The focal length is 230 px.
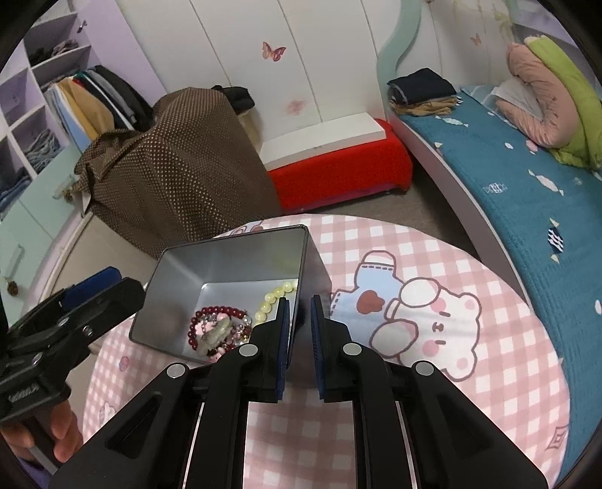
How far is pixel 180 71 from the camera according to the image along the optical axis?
2.882ft

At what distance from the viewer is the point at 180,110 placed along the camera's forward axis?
60.6 centimetres

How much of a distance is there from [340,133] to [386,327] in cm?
109.1

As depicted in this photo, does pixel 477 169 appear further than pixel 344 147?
No

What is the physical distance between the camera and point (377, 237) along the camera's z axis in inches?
8.17

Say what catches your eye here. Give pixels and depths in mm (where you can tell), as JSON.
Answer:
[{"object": "dark red bead bracelet", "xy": [218, 310]}, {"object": "open metal tin", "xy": [226, 263], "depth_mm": 202}, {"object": "pale yellow bead bracelet", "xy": [277, 292]}]

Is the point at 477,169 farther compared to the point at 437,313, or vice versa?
the point at 477,169

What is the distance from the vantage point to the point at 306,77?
38.90 inches

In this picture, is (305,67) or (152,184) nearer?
(152,184)

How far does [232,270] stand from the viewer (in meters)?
0.210

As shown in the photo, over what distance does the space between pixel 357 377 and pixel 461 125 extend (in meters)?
1.140

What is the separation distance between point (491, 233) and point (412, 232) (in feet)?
1.671

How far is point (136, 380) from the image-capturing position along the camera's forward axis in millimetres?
196

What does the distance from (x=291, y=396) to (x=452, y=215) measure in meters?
1.186

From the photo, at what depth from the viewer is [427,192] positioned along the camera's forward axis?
3.711 ft

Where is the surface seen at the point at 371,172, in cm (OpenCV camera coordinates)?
(37.5, -38.6, 106.9)

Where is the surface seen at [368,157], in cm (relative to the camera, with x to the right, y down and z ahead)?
(34.0, -43.9, 100.3)

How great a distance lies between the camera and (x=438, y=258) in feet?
0.564
